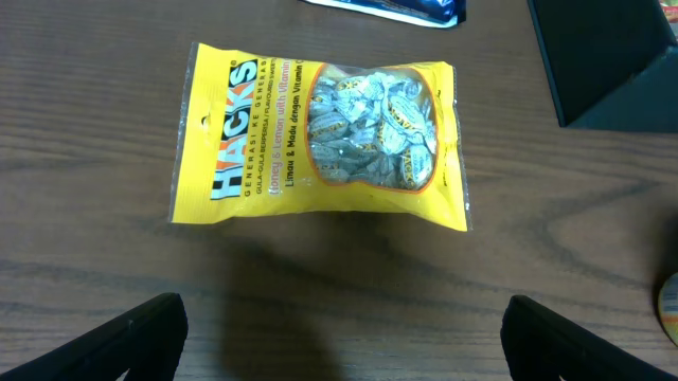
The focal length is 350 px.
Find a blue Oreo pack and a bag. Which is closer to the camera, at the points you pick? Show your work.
Blue Oreo pack: pixel (436, 19), depth: about 26.2 cm
Bag: pixel (311, 137), depth: about 18.6 cm
Compare the depths: 18.6 < 26.2
Closer: bag
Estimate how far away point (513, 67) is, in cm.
26.1
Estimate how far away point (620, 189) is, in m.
0.23
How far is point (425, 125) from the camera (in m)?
0.20
